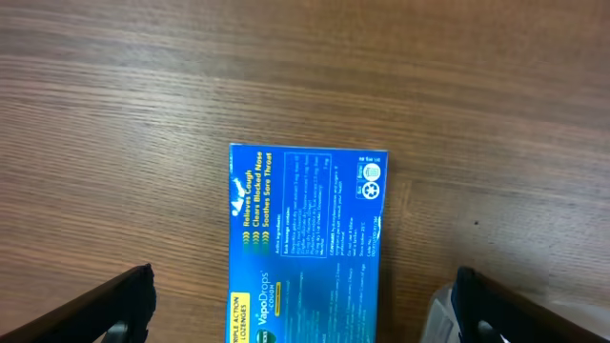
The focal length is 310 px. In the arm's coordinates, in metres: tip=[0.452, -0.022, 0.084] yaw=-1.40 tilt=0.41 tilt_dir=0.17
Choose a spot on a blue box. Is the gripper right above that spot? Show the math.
Blue box: at (308, 191)
Where the gripper would land: (304, 231)
Gap right in the picture ≈ 0.001 m
Gap up in the picture ≈ 0.020 m
Picture right, in the arm's axes = (cos(yaw), sin(yaw)) = (cos(-1.40), sin(-1.40)) = (0.170, -0.985)
Picture up, in the arm's axes = (-sin(yaw), cos(yaw)) = (0.985, 0.170)
Move = gap right · picture right + gap up · picture up = 0.001 · (0.170, -0.985) + 0.020 · (0.985, 0.170) = (0.020, 0.002) m
Target = tip + move = (0.452, -0.022) + (0.020, 0.002) = (0.472, -0.020) m
Length of the move = √(0.020² + 0.002²) = 0.02010 m
Lined up (within 0.02 m)? 0.02010 ≥ 0.02, so no
